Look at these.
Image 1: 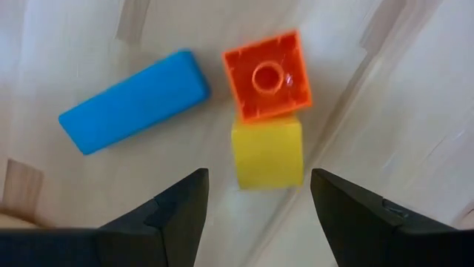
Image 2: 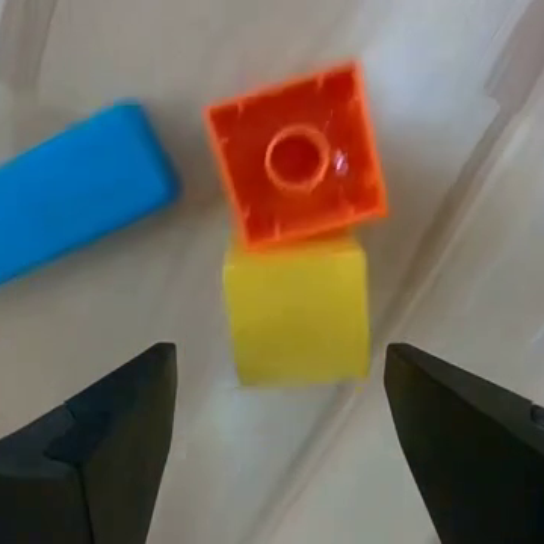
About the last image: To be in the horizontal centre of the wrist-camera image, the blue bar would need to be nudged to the right.
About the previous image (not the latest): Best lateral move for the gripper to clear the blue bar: right.
